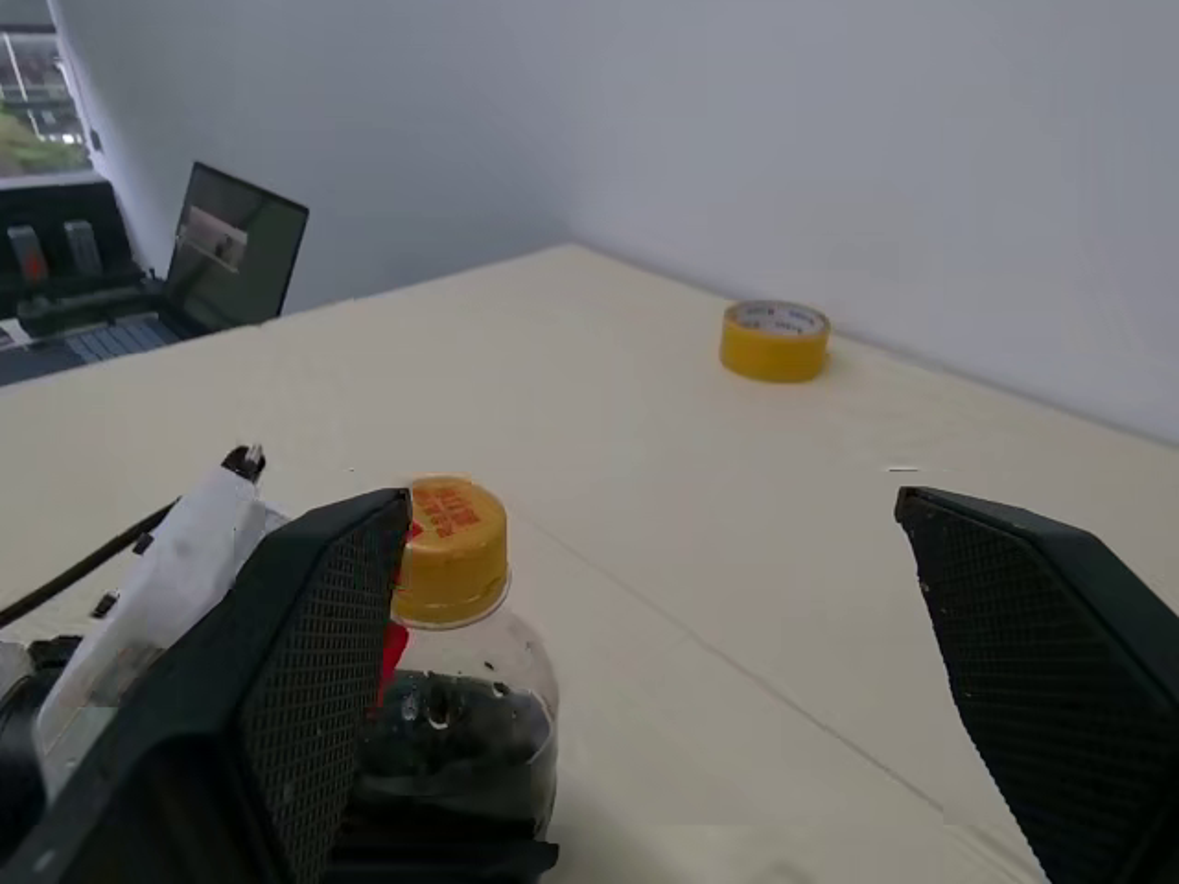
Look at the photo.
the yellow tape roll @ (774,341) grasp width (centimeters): 8
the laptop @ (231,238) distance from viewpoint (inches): 37
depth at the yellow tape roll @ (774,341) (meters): 0.58
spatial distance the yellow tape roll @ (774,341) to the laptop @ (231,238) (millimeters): 738
